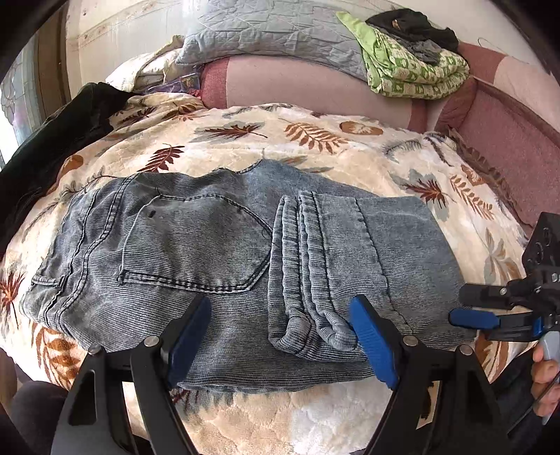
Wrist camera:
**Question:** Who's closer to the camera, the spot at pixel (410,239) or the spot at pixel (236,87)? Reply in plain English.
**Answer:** I'd say the spot at pixel (410,239).

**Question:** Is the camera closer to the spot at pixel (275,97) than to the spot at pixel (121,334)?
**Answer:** Nope

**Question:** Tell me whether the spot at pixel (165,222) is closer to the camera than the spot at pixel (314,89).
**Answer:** Yep

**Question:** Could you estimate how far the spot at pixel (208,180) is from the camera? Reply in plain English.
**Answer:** It's roughly 22.9 centimeters from the lens.

